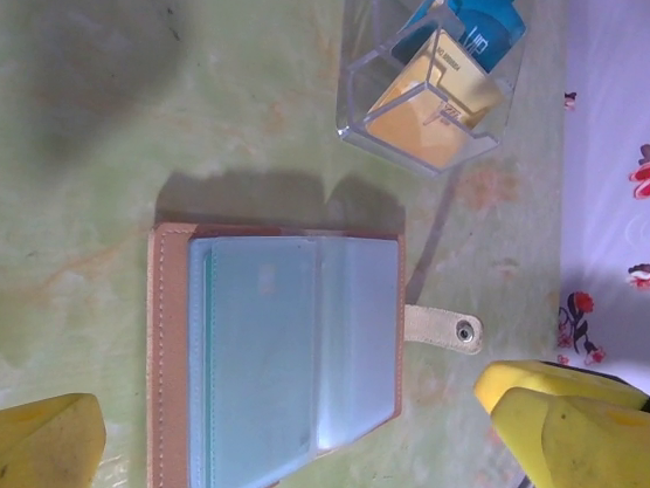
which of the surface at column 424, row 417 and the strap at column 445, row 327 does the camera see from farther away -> surface at column 424, row 417
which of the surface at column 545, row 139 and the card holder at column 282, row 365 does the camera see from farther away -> surface at column 545, row 139
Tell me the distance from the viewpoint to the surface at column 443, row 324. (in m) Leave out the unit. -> 0.261
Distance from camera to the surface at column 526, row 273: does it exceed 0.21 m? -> yep
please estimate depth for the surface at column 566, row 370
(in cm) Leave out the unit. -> 19.1
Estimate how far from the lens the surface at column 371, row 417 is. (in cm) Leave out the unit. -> 23.1
